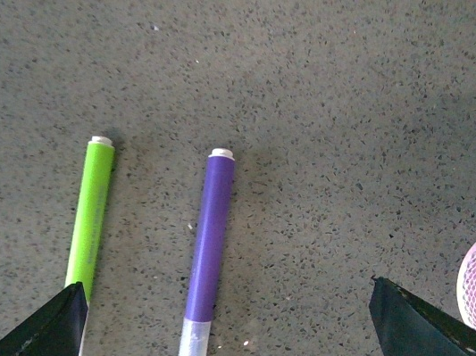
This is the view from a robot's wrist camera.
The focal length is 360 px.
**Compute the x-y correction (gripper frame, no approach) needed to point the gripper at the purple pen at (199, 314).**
0.4 cm to the left, 7.1 cm down

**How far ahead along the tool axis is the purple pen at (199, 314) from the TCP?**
6.3 cm

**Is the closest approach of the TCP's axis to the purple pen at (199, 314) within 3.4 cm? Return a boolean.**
false

